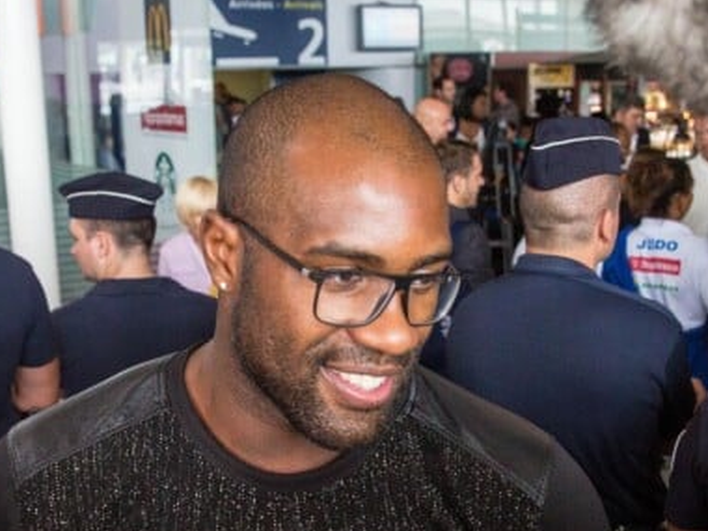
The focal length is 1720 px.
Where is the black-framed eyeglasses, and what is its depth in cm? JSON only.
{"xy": [367, 289], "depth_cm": 127.2}
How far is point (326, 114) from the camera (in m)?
1.312
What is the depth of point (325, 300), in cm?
127.4
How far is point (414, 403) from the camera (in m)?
1.348
